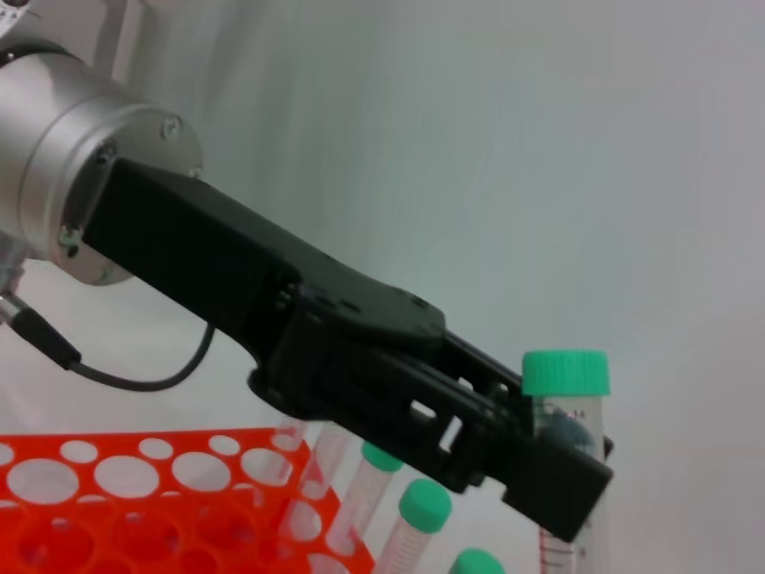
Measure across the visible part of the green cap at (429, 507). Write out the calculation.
True span ≈ 2.0 cm
Edge pixels: (404, 495), (448, 517)
Span in the image = √((448 − 404)² + (517 − 495)²) = 49 px
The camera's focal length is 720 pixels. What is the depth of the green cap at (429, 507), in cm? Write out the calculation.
Depth = focal length × true span / span in the image = 720 × 2.0 / 49 = 29.4 cm
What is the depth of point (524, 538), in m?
0.525
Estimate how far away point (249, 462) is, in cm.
39.5
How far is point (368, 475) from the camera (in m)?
0.325
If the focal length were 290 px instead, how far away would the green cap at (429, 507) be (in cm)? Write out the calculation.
Depth = focal length × true span / span in the image = 290 × 2.0 / 49 = 11.8 cm
